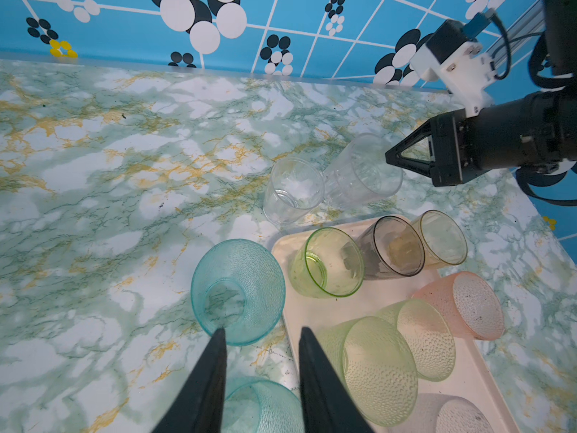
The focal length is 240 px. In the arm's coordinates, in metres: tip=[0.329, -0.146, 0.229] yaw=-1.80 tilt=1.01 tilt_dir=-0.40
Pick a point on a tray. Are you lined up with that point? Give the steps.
Tray: pixel (471, 384)
Spot straight below the gripper: (210, 347)
Offset right in the image ≈ 0.351 m
Offset up in the image ≈ -0.043 m
Image right, in the arm's axes = (cos(yaw), sin(yaw)) = (cos(-1.80), sin(-1.80)) = (-0.227, -0.974)
Image up, in the arm's axes = (-sin(yaw), cos(yaw)) = (0.974, -0.227)
Move = offset right * image right + offset up * image up = 0.351 * (-0.227, -0.974) + (-0.043) * (0.974, -0.227) = (-0.122, -0.332) m
Goal = tip + move = (0.329, -0.146) + (-0.122, -0.332) = (0.207, -0.478) m
Distance to move = sqrt((-0.122)^2 + (-0.332)^2) = 0.354 m
Lined up (within 0.02 m)? 0.354 >= 0.02, so no
